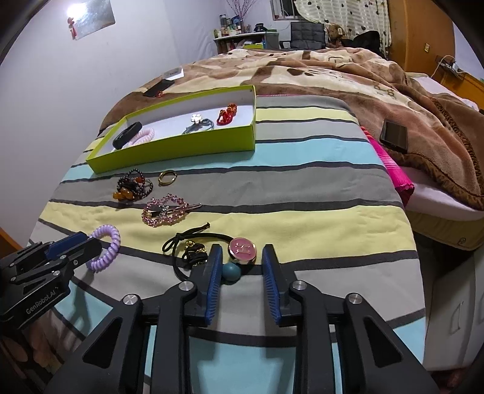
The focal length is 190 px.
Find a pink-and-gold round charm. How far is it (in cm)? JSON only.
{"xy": [243, 249], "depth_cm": 12.5}
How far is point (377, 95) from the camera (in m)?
0.436
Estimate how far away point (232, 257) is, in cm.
12.2
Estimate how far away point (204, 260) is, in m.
0.125
